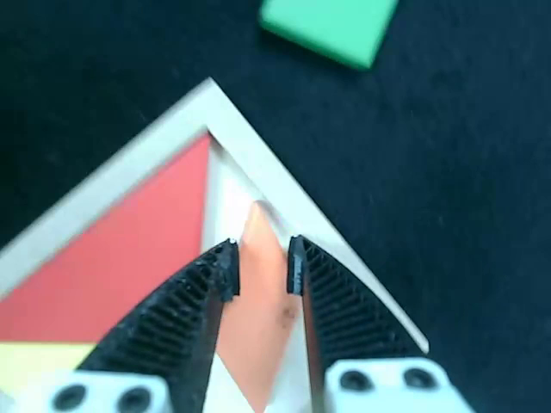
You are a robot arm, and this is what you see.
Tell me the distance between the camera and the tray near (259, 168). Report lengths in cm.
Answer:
12.5 cm
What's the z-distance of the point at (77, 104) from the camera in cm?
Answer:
11.6 cm
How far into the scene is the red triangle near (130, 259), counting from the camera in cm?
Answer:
12.3 cm
